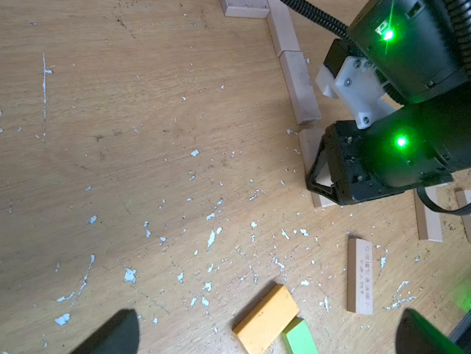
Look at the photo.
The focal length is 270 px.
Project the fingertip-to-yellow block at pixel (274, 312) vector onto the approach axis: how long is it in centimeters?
approximately 10 cm
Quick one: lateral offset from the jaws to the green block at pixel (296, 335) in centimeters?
right: 3 cm
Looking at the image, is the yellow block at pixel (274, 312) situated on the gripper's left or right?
right
